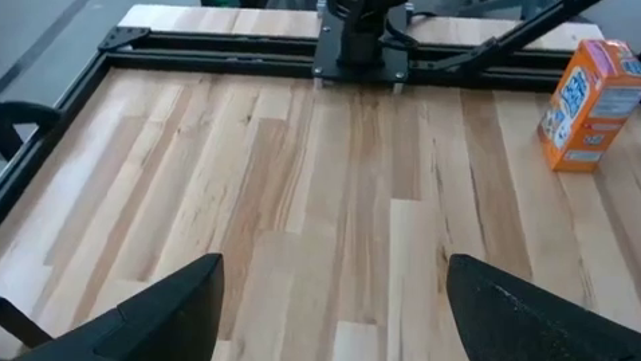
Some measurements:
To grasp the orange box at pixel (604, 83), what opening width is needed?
7.7 cm
